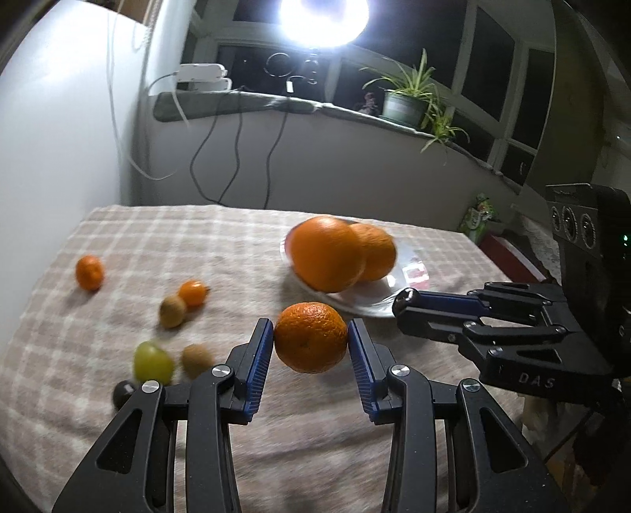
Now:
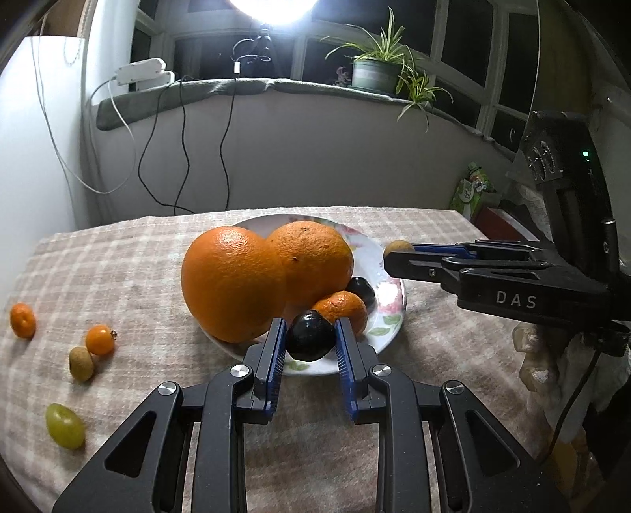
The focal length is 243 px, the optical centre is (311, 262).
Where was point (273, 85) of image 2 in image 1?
[320, 109]
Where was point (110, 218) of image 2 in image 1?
[152, 201]
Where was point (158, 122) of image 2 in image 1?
[216, 124]
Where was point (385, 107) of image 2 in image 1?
[411, 139]
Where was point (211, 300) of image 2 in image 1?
[327, 258]
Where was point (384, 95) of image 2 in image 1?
[410, 128]
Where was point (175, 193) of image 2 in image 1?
[220, 191]
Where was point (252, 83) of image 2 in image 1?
[303, 104]
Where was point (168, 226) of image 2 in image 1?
[237, 215]
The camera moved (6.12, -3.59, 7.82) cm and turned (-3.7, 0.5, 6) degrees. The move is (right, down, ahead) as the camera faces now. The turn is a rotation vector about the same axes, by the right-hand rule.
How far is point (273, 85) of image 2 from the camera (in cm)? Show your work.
Same point in image 1: (320, 109)
Lens distortion: too large to triangulate
Estimated depth ≈ 42.6 cm
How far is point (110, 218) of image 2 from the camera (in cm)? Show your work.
Same point in image 1: (152, 201)
Lens distortion: too large to triangulate
Estimated depth ≈ 47.9 cm
